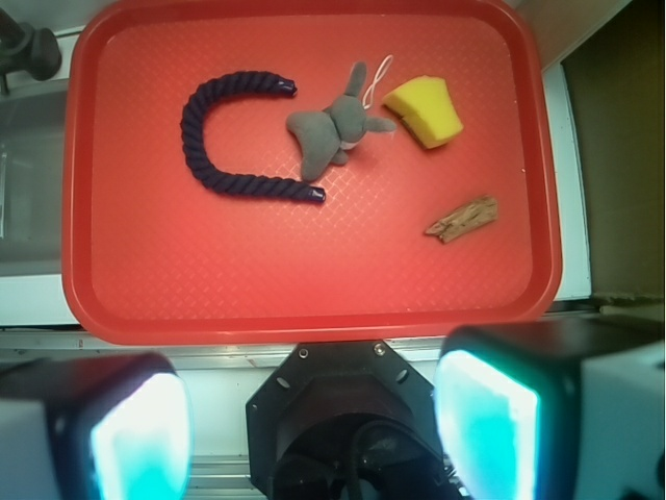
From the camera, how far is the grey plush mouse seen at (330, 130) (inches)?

10.2 in

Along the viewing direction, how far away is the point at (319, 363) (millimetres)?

268 mm

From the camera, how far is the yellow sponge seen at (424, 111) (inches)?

10.5 in

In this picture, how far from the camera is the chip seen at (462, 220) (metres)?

0.277 m

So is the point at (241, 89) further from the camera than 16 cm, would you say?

yep

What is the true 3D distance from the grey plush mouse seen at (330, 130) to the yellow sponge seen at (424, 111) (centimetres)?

7.7 cm

